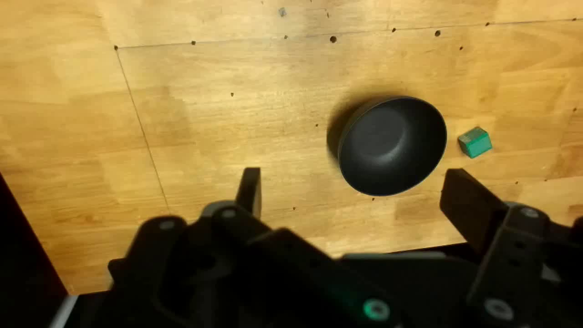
Would cropping away the left half of this picture keep the black bowl @ column 393, row 138 in view? yes
Is the green block @ column 474, row 141 neither left of the centre nor in the exact middle of the photo? yes
